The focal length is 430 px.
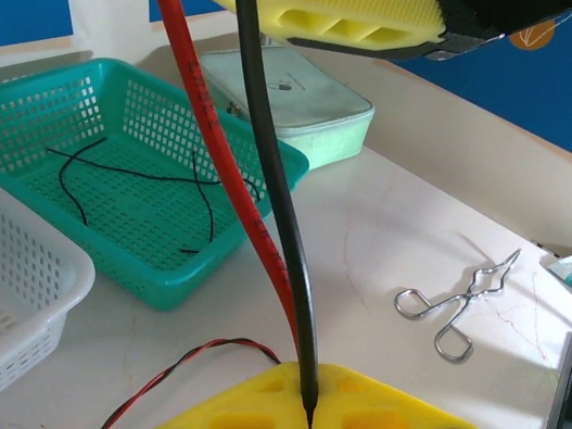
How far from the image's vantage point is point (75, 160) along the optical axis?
0.597m

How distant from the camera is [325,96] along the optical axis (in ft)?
2.296

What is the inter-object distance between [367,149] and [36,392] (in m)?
0.609

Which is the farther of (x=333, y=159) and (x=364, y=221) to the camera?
(x=333, y=159)

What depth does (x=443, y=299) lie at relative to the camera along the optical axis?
0.537m

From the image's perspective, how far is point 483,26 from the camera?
4.32 inches

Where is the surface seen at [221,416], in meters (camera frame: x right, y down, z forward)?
(-0.011, 0.034, 0.071)

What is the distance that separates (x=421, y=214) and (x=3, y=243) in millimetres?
541

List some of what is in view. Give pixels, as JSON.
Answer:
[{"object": "red cable", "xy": [212, 131]}, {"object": "black cable", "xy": [274, 186]}]

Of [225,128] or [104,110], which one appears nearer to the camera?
[225,128]

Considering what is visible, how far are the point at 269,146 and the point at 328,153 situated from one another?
24.29 inches

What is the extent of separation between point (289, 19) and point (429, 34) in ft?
0.120

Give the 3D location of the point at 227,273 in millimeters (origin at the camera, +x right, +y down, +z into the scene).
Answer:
(-69, 69, 506)

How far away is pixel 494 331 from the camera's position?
1.683ft

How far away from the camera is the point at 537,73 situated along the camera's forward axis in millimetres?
627

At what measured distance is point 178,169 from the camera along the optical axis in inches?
24.29

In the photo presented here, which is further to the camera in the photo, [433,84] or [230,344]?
[433,84]

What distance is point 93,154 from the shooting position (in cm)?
61.4
